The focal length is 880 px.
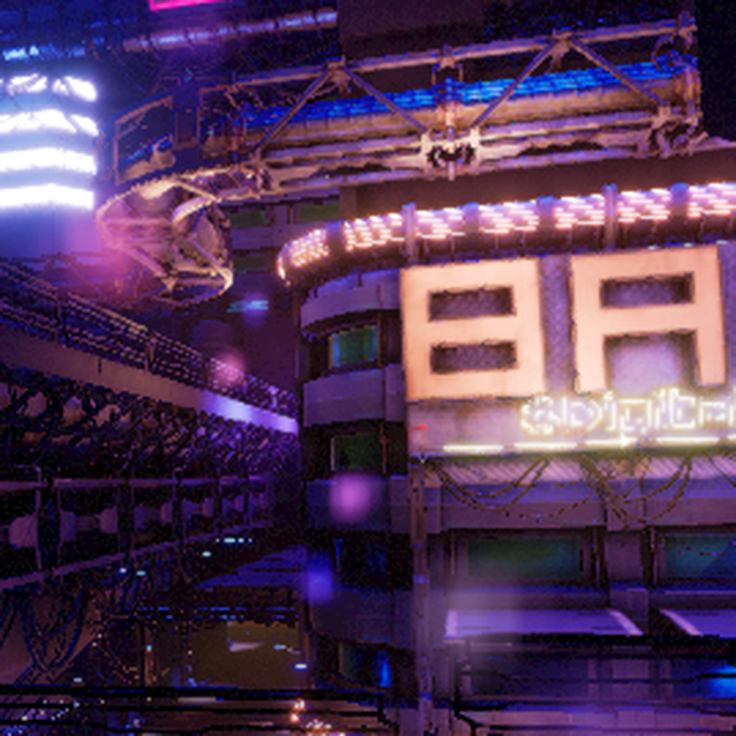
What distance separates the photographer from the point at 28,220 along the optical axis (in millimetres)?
56437

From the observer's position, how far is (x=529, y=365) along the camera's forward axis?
2180 cm

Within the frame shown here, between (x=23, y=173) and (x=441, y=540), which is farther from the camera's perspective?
(x=23, y=173)

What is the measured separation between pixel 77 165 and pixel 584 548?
47.1m

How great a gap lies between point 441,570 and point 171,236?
12775 millimetres

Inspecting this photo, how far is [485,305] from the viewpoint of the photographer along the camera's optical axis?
2275 cm

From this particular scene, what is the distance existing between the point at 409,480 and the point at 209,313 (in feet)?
105

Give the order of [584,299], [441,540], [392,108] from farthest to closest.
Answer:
1. [441,540]
2. [584,299]
3. [392,108]

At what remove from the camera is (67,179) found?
57.3m

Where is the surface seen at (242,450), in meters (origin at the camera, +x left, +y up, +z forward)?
(5.28, -3.41, 35.34)

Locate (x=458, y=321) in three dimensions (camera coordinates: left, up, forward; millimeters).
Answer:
(-2119, 1095, 22109)

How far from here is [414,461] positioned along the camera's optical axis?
23.2 m

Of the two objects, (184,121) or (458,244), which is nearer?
(184,121)

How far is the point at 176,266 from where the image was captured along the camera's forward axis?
1191 inches

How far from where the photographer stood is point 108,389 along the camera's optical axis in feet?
66.9

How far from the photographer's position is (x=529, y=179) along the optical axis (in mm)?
27492

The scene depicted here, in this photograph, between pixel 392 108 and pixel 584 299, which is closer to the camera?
pixel 392 108

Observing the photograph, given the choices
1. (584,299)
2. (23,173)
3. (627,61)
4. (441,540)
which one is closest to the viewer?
(584,299)

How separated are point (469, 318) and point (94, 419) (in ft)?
31.1

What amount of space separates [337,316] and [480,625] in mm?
9452

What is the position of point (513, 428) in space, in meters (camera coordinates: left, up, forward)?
(-3.51, -1.56, 22.30)

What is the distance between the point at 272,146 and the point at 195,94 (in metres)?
2.28

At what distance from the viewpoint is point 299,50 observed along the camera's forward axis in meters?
59.4
